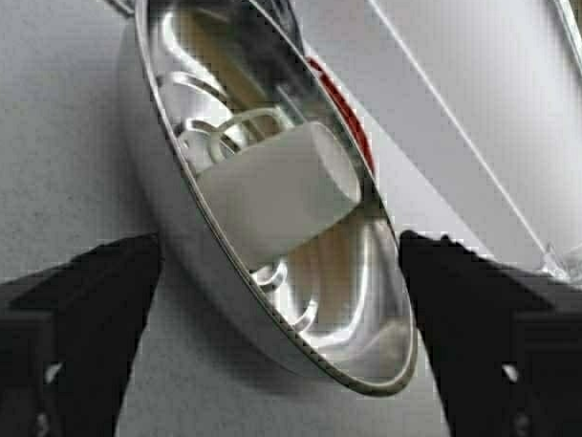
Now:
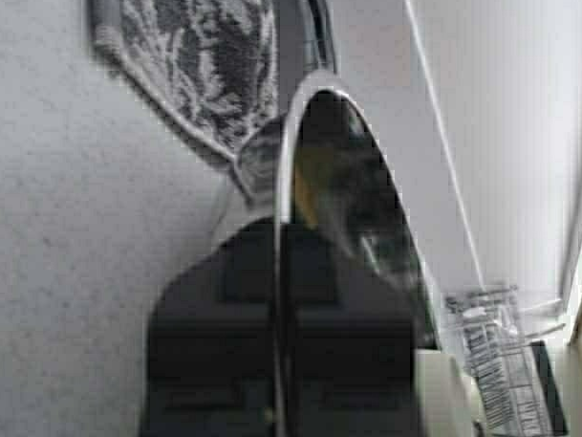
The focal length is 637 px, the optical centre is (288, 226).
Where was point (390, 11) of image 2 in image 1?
[349, 4]
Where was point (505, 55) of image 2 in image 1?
[464, 25]
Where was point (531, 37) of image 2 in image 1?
[479, 4]
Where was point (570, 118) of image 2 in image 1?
[553, 74]
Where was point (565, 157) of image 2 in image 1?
[569, 116]
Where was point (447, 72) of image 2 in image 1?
[418, 48]
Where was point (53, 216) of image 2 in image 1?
[35, 5]
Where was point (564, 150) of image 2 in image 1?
[565, 109]
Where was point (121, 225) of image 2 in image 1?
[78, 27]
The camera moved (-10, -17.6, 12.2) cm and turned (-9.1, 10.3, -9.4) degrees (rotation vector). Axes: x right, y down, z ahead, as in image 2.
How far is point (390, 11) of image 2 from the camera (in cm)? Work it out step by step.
Match in image 1: (349, 4)
Lens distortion: small
Corrected for the turn = (349, 4) rotated by (9.1, -10.3, 9.4) degrees = (281, -110)
Disparity in y = -110 − 11 = -121 px
Pixels from centre = -110 − 226 = -336 px
Depth = (focal length × move down − pixels from centre × move ahead) ÷ disparity = (637 × (-17.6) − (-336) × 12.2) ÷ (-121) = (-11211.2 − (-4099.2)) ÷ (-121) = -7112 ÷ (-121) = 58.8 cm
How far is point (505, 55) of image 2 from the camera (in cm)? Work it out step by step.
Match in image 1: (464, 25)
Lens distortion: small
Corrected for the turn = (464, 25) rotated by (9.1, -10.3, 9.4) degrees = (392, -59)
Disparity in y = -59 − 55 = -114 px
Pixels from centre = -59 − 226 = -285 px
Depth = (focal length × move down − pixels from centre × move ahead) ÷ disparity = (637 × (-17.6) − (-285) × 12.2) ÷ (-114) = (-11211.2 − (-3477)) ÷ (-114) = -7734.2 ÷ (-114) = 67.8 cm
